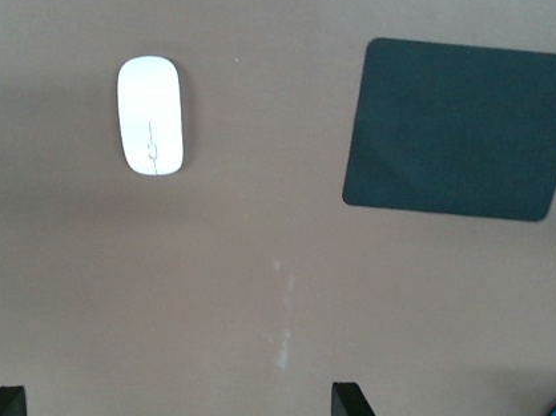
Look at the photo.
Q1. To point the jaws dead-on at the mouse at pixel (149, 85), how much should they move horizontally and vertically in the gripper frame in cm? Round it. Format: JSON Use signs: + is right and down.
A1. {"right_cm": -5, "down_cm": -14}

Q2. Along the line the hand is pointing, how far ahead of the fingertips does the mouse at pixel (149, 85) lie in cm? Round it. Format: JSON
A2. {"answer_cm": 32}

